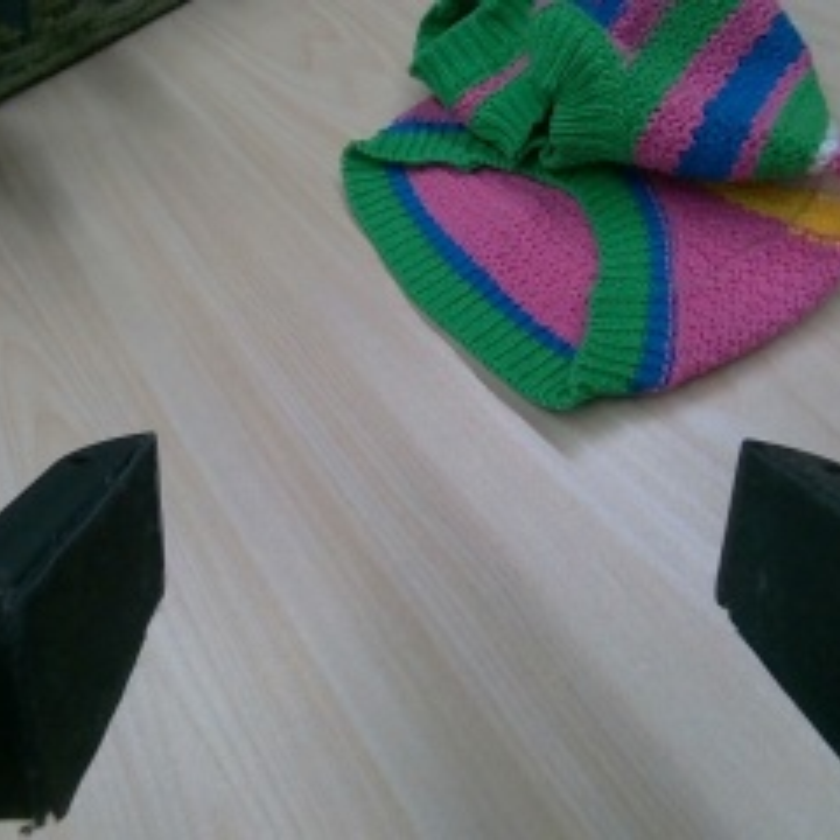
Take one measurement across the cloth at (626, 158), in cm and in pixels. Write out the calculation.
Real span ≈ 15.0 cm
Endpoints: (399, 282), (811, 59)
Span in the image = sqrt((811 - 399)^2 + (282 - 59)^2) = 468 px
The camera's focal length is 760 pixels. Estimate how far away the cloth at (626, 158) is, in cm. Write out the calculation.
Depth = focal length * real span / span in the image = 760 * 15.0 / 468 = 24.4 cm
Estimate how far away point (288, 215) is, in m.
0.291
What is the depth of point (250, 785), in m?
0.183
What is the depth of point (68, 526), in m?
0.073
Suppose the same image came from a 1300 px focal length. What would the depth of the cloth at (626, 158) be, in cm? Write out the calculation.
Depth = focal length * real span / span in the image = 1300 * 15.0 / 468 = 41.7 cm
